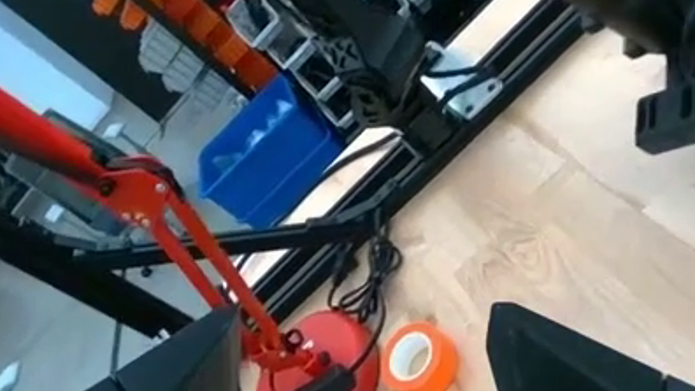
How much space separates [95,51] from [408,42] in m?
4.450

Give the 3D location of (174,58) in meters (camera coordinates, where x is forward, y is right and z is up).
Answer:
(2.569, -0.790, 0.620)

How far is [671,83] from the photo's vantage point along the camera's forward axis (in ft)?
1.253

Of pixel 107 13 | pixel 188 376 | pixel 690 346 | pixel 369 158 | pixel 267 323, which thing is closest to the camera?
pixel 188 376

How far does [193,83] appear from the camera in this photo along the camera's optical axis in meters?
2.658

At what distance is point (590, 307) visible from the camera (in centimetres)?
41.8

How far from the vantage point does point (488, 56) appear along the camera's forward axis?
2.152 feet

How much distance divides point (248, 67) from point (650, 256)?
2372 mm

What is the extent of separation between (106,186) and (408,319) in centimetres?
30.2

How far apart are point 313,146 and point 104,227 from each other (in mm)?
1564

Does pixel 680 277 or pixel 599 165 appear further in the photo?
pixel 599 165

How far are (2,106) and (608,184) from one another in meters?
0.437

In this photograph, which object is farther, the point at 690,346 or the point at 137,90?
the point at 137,90

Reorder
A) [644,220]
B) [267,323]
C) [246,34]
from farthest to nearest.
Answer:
[246,34]
[267,323]
[644,220]

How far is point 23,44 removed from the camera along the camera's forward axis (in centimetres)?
467.4

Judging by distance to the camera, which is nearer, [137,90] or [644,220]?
[644,220]

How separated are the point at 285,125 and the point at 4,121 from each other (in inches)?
76.82

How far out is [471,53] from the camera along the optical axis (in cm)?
71.3

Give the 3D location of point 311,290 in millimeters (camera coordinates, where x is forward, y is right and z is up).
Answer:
(650, -43, -110)

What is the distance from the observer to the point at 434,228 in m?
0.581

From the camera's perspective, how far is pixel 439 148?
24.46 inches

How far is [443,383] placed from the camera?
452 millimetres

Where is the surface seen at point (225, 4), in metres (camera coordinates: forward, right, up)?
(2.205, -0.475, 0.735)
